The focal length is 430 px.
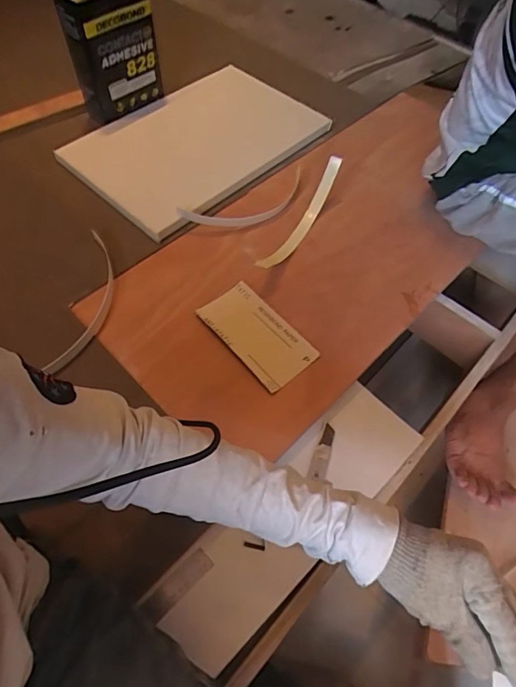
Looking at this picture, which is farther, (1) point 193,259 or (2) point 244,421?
(1) point 193,259

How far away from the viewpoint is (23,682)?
32.9 centimetres

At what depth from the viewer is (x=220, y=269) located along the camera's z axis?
2.459 ft

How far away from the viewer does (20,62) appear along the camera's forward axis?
0.877 meters

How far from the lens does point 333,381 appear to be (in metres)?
0.646

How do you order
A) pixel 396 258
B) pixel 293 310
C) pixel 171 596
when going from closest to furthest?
pixel 171 596, pixel 293 310, pixel 396 258

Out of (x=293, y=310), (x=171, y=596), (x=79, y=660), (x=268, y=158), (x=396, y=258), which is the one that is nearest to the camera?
(x=79, y=660)

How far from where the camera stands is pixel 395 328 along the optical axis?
0.702m

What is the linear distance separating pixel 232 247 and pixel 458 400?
0.450 meters

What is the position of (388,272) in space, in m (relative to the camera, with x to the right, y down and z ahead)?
(0.234, -0.128, 0.775)

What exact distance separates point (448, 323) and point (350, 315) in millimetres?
195

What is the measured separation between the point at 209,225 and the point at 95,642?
24.61 inches

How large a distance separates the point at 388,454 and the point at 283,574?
0.708 ft

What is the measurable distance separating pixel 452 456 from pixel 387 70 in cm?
96.5

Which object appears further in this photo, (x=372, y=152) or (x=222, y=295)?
(x=372, y=152)

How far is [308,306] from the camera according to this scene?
0.731 metres

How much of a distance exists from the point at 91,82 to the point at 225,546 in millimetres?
862

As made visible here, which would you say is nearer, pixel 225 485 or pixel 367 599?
pixel 225 485

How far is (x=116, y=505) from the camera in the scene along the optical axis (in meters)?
0.389

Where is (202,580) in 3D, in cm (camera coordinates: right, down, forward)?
(-6.9, 29.2, 53.9)

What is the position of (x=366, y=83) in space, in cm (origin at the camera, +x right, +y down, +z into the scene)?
(26.8, -64.3, 105.8)

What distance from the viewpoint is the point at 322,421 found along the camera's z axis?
0.648 metres

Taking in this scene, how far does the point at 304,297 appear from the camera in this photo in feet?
2.429
